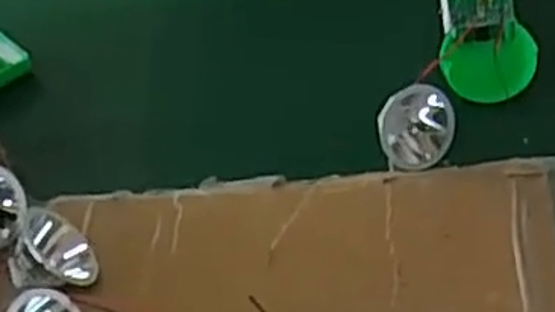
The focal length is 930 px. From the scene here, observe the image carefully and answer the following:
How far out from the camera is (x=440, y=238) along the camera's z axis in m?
0.428

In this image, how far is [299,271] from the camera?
43.3 centimetres

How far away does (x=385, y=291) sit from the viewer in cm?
41.7

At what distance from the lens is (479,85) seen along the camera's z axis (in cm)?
46.5

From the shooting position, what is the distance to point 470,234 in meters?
0.425

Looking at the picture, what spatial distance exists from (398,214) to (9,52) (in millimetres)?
253

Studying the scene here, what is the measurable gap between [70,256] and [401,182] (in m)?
0.161

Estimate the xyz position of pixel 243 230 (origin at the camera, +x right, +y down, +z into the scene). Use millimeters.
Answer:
(-16, 36, 452)

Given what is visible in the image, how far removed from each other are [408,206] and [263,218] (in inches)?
2.78

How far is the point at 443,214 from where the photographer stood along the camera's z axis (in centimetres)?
43.5

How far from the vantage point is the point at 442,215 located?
435mm

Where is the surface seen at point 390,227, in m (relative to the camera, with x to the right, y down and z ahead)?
(0.054, 0.034, 0.438)

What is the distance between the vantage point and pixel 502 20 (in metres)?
0.484

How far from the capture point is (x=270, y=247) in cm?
44.4

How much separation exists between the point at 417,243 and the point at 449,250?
16 millimetres

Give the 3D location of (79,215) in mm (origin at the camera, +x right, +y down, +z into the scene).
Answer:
(-97, 30, 475)
